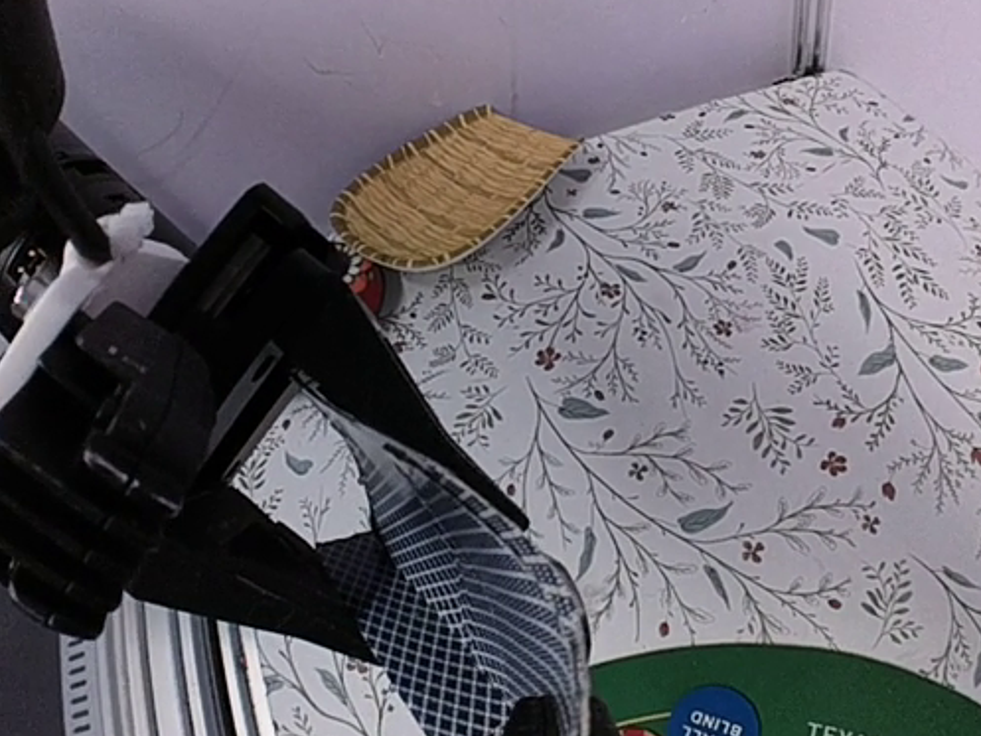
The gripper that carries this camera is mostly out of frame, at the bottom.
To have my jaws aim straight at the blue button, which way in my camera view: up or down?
down
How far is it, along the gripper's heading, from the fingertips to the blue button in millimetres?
140
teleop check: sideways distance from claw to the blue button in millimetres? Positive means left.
-82
